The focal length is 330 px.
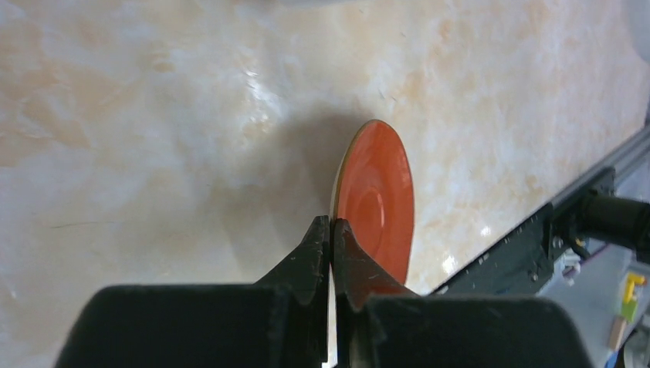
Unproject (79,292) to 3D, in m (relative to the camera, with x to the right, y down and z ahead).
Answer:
(-0.102, 0.045, 0.139)

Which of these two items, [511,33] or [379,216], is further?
[511,33]

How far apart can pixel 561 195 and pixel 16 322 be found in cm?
50.1

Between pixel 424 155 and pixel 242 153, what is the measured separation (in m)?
0.14

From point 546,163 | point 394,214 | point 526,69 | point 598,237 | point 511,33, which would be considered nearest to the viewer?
point 394,214

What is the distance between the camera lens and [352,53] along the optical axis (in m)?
0.19

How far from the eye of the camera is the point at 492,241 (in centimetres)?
33.4

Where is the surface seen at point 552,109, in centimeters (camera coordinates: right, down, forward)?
(24.0, -7.9, 34.4)

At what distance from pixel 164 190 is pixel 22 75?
62mm

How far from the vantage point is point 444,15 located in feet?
0.74

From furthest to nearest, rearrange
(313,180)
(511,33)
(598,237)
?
(598,237) > (511,33) > (313,180)

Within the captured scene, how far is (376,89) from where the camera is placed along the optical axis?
0.673 ft

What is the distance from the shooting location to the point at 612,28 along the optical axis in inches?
15.28

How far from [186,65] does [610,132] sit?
1.856ft

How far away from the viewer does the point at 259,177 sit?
174mm

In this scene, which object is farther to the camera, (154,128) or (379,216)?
(379,216)

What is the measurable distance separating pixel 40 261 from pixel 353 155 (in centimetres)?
13.8

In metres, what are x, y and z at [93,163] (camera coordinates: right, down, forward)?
(-0.092, -0.008, 0.132)

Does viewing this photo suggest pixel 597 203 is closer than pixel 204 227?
No

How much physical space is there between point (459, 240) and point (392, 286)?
0.807 ft

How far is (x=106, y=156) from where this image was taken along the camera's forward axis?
5.29 inches

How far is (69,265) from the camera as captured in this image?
0.443ft

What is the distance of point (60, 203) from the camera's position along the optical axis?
0.424ft
